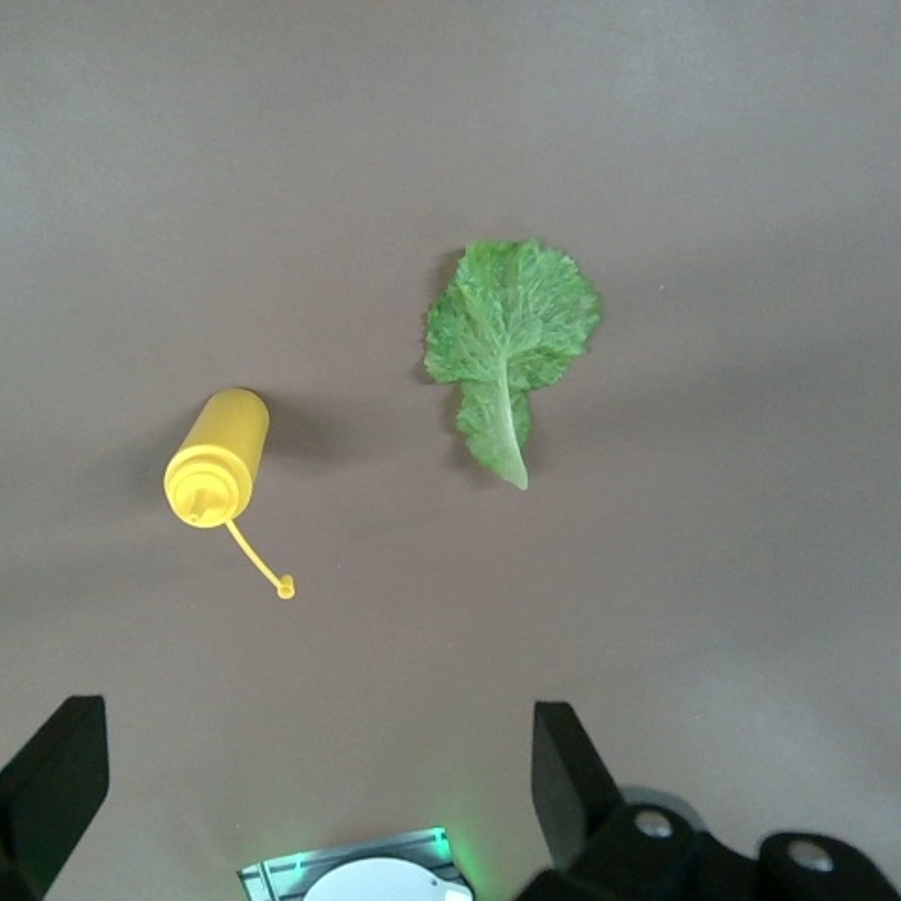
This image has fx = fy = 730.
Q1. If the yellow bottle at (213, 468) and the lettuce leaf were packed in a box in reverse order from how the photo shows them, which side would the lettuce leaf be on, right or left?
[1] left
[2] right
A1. [1] left

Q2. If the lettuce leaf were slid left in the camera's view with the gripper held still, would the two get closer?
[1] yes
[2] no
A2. [1] yes

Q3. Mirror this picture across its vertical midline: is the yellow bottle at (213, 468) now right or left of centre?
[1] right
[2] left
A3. [1] right

